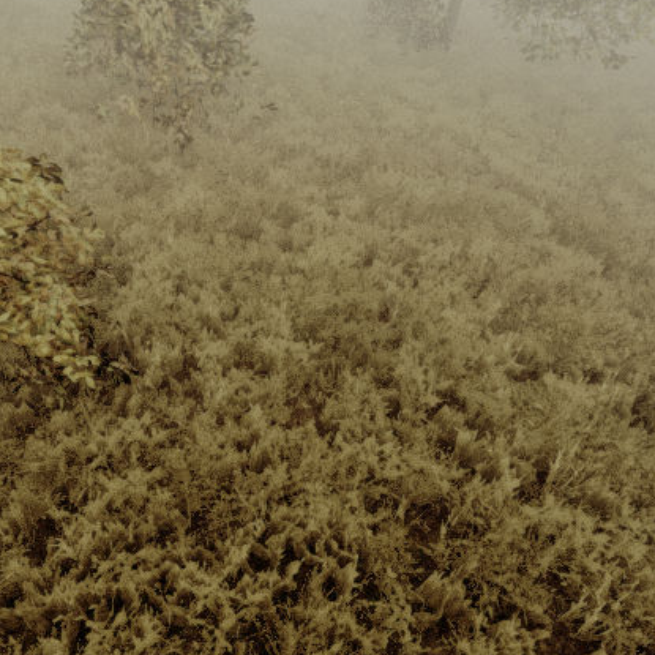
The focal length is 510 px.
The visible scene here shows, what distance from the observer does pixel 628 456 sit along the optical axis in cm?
440

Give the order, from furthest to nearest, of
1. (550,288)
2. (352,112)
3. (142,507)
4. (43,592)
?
(352,112), (550,288), (142,507), (43,592)

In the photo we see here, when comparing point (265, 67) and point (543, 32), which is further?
point (543, 32)

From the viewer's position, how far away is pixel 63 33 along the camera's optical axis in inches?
382

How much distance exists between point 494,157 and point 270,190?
4152mm

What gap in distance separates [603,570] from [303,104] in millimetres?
8094

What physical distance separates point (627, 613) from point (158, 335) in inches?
164

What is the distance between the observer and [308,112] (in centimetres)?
889

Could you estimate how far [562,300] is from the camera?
6260 mm

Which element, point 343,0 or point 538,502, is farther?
point 343,0

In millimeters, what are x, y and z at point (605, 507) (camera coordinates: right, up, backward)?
(2320, -1489, -4496)

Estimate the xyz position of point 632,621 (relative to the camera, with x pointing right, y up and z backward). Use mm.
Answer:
(2099, -2015, -3777)

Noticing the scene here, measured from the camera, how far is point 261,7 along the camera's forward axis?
13954 millimetres

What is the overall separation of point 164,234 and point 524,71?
12087mm

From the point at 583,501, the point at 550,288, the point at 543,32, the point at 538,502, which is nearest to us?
the point at 538,502

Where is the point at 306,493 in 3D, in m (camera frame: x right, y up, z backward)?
(-0.17, -1.24, -3.94)

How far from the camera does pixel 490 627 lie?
11.9 ft

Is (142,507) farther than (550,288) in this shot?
No

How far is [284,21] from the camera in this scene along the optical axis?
13.9 meters

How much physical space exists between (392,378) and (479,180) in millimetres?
4990

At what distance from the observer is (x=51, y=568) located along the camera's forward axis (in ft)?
10.7

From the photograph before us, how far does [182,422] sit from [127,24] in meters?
5.59

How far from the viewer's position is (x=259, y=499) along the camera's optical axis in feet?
12.7
